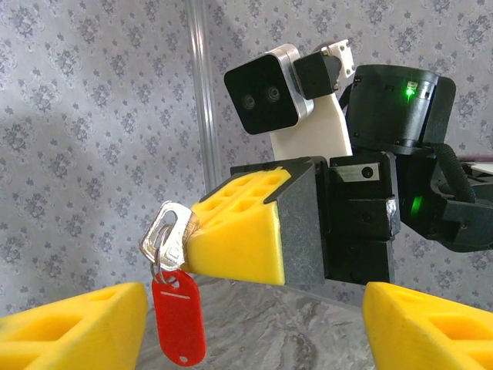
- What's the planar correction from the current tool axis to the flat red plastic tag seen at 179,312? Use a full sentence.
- To line the gripper up with the flat red plastic tag seen at 179,312 in its own frame, it should move 3.0 cm left and 2.6 cm down.
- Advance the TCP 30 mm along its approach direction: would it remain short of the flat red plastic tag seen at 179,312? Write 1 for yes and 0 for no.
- 0
